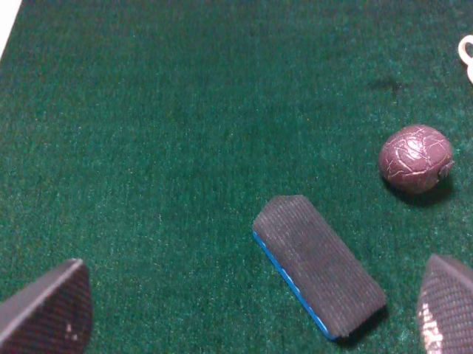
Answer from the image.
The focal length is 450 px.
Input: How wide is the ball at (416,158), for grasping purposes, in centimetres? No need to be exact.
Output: 6 cm
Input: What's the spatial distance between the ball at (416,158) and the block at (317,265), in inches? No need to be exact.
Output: 5 in
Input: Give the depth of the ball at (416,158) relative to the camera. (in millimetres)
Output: 377 mm
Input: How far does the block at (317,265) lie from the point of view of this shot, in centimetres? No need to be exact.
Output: 34 cm
